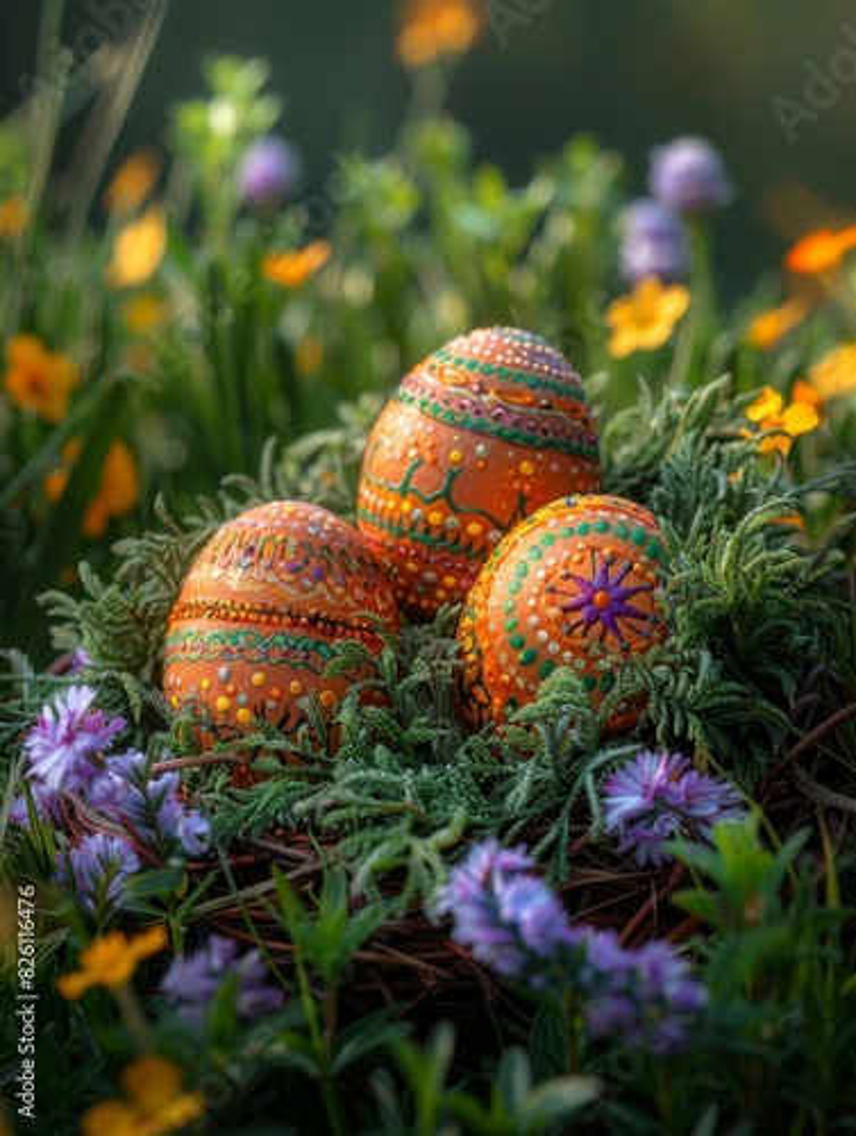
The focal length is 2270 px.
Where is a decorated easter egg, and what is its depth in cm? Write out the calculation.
Location: (471, 460)
Opposite edges: (391, 578), (550, 348)
Size in the image = √((550 - 391)² + (578 - 348)²) = 280 px
Actual size ≈ 5.5 cm
Depth = focal length × actual size / size in the image = 2270 × 5.5 / 280 = 44.6 cm
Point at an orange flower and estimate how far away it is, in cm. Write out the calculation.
Location: (112, 962)
Opposite edges: (60, 991), (164, 930)
Size in the image = √((164 - 60)² + (991 - 930)²) = 121 px
Actual size ≈ 1.7 cm
Depth = focal length × actual size / size in the image = 2270 × 1.7 / 121 = 31.9 cm
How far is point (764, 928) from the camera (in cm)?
34.0
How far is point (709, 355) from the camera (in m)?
0.583
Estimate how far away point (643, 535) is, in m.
0.418
